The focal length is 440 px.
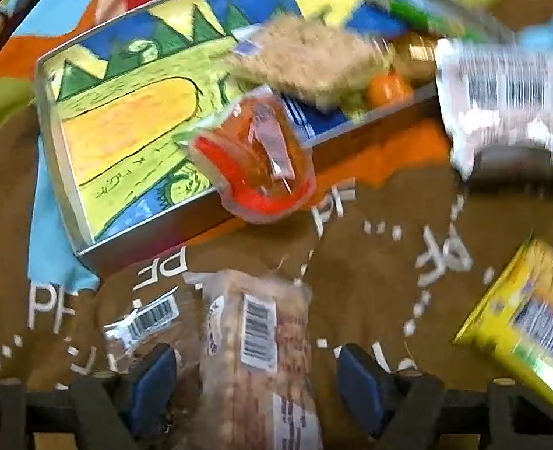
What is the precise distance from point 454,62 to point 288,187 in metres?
0.140

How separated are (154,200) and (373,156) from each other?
140 millimetres

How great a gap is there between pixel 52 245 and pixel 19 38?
0.316 m

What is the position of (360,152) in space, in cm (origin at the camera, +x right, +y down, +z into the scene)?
(5.1, -4.4, 25.7)

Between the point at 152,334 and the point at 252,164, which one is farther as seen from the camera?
the point at 252,164

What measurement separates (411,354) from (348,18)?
32.3cm

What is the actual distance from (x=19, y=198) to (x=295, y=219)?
0.550ft

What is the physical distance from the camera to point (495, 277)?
17.8 centimetres

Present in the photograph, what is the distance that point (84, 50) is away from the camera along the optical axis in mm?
356

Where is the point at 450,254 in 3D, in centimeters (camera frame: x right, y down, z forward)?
(8.3, 1.3, 19.3)

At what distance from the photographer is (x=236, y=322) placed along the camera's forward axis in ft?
0.496

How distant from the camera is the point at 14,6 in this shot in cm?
47.2

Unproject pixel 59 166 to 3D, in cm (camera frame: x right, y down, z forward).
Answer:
(-15.4, -4.4, 27.9)

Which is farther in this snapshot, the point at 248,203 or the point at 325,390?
the point at 248,203

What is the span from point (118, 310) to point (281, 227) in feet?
0.310

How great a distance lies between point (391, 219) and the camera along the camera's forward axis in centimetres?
21.5

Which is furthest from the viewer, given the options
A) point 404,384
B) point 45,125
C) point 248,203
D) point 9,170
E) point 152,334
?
point 45,125

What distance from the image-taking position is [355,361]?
0.383 ft

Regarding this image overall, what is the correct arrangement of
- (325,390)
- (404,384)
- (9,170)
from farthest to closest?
(9,170)
(325,390)
(404,384)

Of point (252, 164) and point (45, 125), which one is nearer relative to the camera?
point (252, 164)

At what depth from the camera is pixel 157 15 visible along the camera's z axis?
0.372 m

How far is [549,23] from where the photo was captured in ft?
1.008

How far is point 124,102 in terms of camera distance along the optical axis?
1.086 ft
